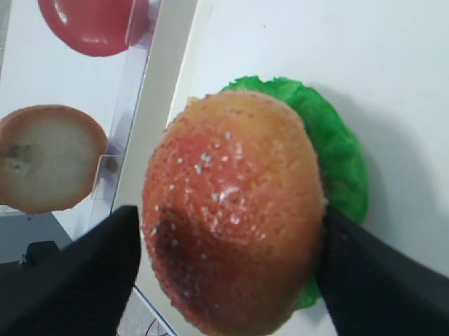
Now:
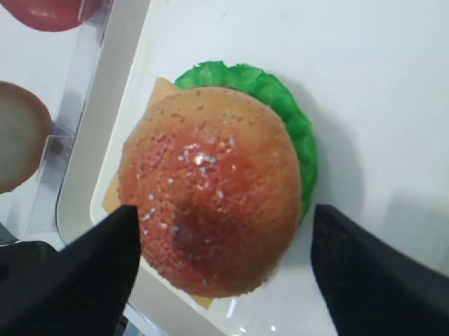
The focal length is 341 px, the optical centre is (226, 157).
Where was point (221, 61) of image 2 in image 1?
[256, 76]
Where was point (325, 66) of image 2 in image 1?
[378, 73]
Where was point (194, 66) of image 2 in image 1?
[230, 83]
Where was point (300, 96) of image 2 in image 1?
[349, 110]
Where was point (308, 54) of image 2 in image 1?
[356, 61]
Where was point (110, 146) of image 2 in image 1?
hidden
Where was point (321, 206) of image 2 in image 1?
on the gripper
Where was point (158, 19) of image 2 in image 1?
[201, 35]
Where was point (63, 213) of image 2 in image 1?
hidden
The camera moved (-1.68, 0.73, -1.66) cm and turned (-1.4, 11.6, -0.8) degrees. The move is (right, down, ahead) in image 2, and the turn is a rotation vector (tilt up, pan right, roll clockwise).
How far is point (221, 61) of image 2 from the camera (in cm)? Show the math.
In image 1: (256, 76)
Lens distortion: small
Without the rotation = (256, 76) rotated by (1.4, -11.6, 0.8) degrees = (188, 67)
Disparity in x = 188 - 221 = -33 px
Pixels from centre = 188 - 226 = -38 px
Depth = (focal length · move right - pixels from centre · move ahead) / disparity = (341 · (-1.68) - (-38) · (-1.66)) / (-33) = (-572.88 - 63.08) / (-33) = -635.96 / (-33) = 19.3 cm
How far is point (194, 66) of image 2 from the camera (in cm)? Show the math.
In image 1: (230, 83)
Lens distortion: small
Without the rotation = (230, 83) rotated by (1.4, -11.6, 0.8) degrees = (161, 72)
Disparity in x = 161 - 194 = -33 px
Pixels from centre = 161 - 226 = -65 px
Depth = (focal length · move right - pixels from centre · move ahead) / disparity = (341 · (-1.68) - (-65) · (-1.66)) / (-33) = (-572.88 - 107.9) / (-33) = -680.78 / (-33) = 20.6 cm
